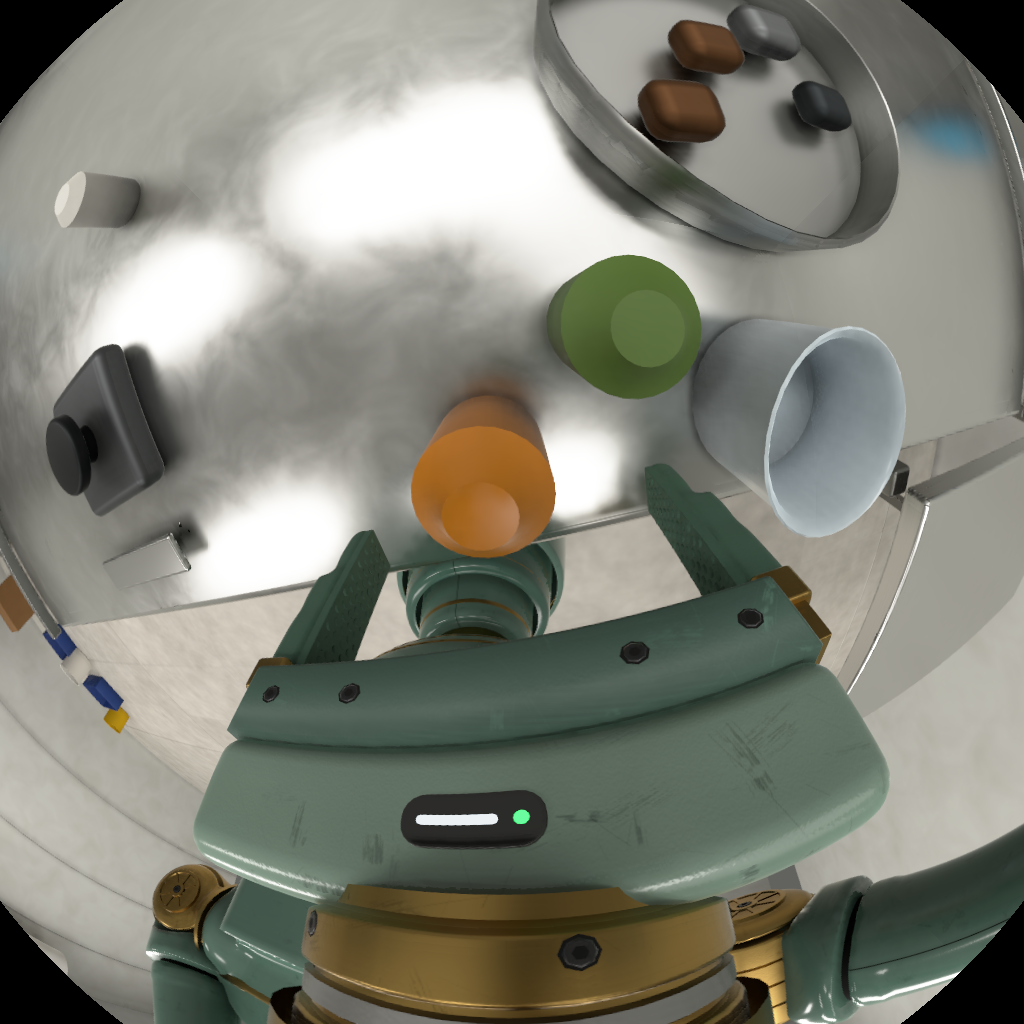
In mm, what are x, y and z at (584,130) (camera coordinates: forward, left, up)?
(133, -39, 205)

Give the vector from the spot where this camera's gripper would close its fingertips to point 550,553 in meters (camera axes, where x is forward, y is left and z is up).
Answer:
(0.508, -0.067, -0.068)

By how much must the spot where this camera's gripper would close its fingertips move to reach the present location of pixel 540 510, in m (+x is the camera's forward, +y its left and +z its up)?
(0.024, -0.014, 0.004)

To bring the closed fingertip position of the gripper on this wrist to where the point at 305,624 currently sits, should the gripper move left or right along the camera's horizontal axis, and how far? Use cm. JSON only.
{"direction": "left", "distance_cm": 6.2}

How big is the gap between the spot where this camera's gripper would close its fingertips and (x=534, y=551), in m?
0.504

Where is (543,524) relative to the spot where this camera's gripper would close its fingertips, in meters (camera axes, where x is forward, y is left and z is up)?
(0.031, -0.016, -0.003)

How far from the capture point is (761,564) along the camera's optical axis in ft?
0.261

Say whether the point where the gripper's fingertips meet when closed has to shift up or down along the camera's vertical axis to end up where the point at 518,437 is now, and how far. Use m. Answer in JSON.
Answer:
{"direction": "up", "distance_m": 0.035}

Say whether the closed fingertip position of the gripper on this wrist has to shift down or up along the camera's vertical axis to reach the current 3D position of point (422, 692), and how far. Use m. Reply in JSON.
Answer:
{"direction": "down", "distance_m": 0.027}

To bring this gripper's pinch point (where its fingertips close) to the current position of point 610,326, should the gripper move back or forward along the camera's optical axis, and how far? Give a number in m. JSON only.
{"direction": "back", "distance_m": 0.019}

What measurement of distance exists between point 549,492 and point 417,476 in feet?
0.198

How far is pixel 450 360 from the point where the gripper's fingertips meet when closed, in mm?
116

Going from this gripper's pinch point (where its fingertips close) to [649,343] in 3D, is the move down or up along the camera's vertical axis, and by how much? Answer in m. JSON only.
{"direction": "up", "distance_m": 0.070}

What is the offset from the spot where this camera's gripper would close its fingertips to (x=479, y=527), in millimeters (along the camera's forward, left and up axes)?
(11, 13, -3)

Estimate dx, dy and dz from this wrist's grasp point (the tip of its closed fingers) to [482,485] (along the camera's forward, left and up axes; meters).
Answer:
(0.002, 0.011, 0.014)

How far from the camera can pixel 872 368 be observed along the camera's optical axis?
0.140 meters

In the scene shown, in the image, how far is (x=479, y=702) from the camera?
5.5 centimetres

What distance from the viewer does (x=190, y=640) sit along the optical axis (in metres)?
1.589

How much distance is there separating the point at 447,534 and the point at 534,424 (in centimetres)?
8.7

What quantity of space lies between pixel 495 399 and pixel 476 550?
89 mm
